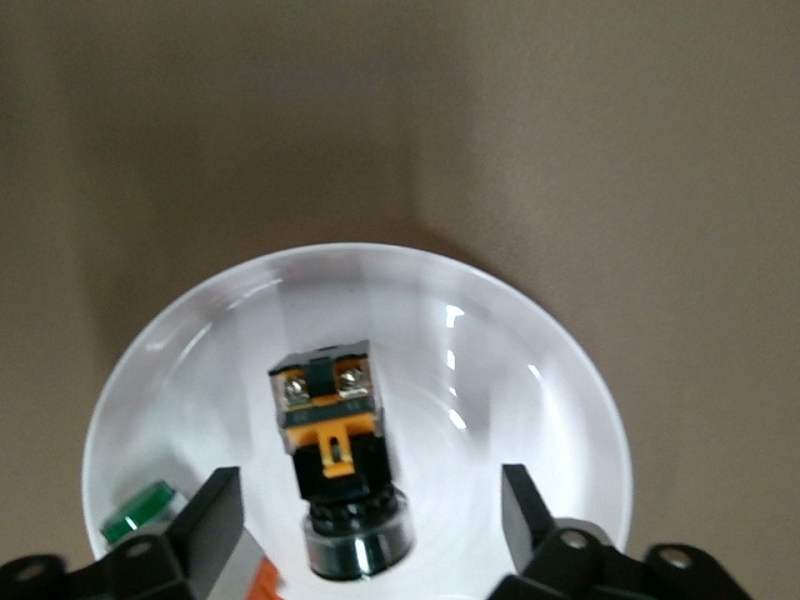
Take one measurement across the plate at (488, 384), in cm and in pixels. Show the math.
Real span ≈ 17.4 cm
Edges: (91, 421), (620, 421)
Apparent span = 620 − 91 = 529 px
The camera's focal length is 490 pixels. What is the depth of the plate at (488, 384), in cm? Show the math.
Depth = focal length × real span ÷ apparent span = 490 × 17.4 ÷ 529 = 16.1 cm
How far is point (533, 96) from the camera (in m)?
0.154
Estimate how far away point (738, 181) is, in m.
0.161
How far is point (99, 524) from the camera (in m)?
0.159
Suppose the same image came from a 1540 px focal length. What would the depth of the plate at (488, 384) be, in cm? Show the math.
Depth = focal length × real span ÷ apparent span = 1540 × 17.4 ÷ 529 = 50.7 cm
